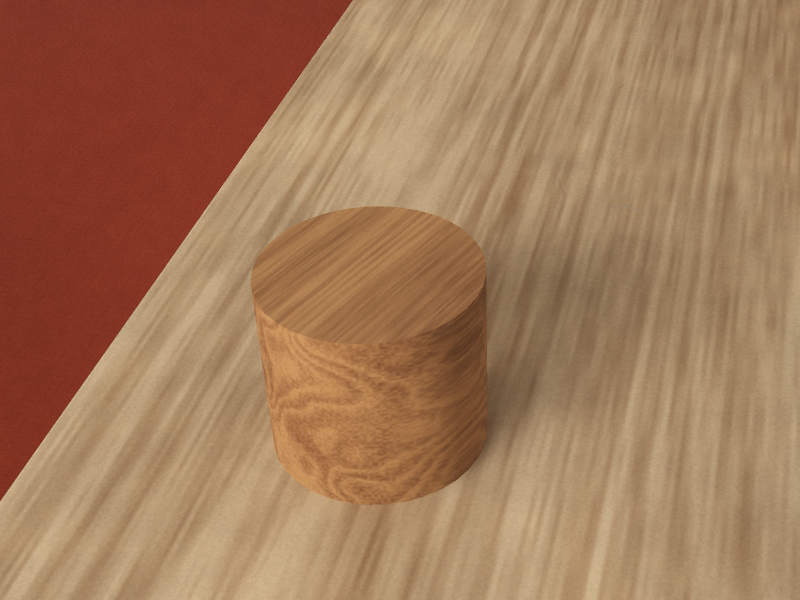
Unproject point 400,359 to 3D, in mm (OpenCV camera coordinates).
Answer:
(0, 12, 260)

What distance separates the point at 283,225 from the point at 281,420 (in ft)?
0.341

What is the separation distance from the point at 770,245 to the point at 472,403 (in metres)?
0.119

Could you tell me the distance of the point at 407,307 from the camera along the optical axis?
265 mm

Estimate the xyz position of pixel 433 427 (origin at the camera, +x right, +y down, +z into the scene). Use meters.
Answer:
(0.007, 0.027, 0.275)

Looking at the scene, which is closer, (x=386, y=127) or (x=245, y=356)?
(x=245, y=356)

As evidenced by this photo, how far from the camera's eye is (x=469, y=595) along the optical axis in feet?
0.860

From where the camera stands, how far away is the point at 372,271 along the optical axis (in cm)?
27.6

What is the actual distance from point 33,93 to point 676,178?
1.819m

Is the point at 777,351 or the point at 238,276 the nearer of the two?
the point at 777,351

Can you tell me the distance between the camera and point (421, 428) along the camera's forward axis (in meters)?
0.273

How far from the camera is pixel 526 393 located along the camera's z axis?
1.020ft

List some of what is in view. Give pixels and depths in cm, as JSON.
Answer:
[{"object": "cylinder", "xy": [374, 352], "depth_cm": 25.8}]

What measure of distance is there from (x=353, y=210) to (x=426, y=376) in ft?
0.164

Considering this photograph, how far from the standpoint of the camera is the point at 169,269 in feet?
1.181

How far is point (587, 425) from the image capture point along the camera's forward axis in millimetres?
301

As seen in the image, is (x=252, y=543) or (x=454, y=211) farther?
(x=454, y=211)

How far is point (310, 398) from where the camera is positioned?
270 mm
